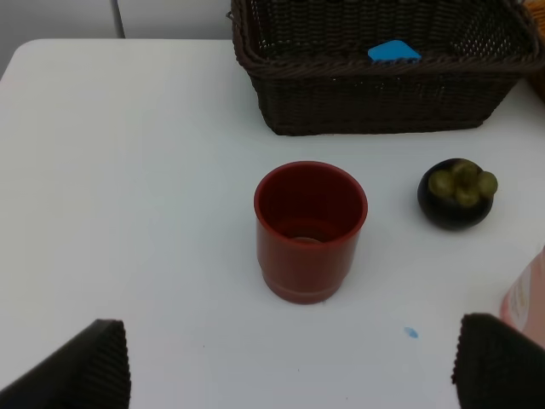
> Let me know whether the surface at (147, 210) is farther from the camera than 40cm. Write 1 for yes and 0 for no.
1
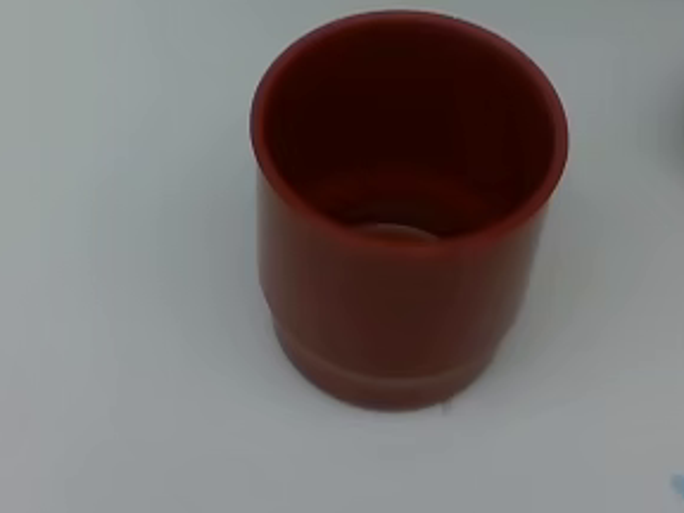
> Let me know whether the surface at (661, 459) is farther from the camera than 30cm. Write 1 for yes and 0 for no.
1
